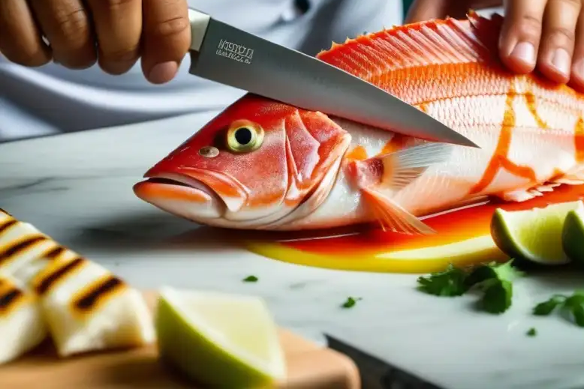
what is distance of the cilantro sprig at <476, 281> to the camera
Approximately 0.830 m
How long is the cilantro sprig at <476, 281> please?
Approximately 0.048 m
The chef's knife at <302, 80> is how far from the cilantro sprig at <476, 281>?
Approximately 0.153 m
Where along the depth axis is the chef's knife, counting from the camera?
Approximately 0.900 m
